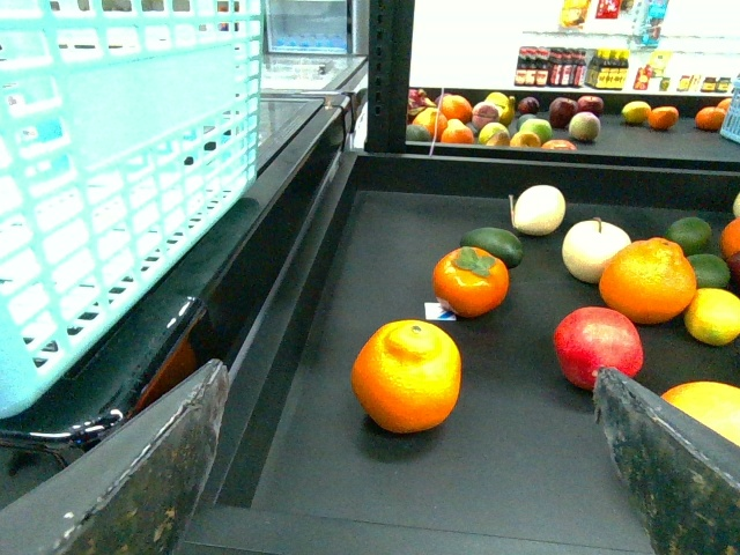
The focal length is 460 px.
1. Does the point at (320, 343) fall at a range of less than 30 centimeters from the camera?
No.
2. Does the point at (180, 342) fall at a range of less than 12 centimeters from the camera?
No.
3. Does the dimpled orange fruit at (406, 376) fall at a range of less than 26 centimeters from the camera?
No.
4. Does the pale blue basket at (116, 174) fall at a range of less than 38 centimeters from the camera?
Yes.
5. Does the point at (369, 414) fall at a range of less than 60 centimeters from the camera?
Yes.
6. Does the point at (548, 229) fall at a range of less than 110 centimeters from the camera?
Yes.
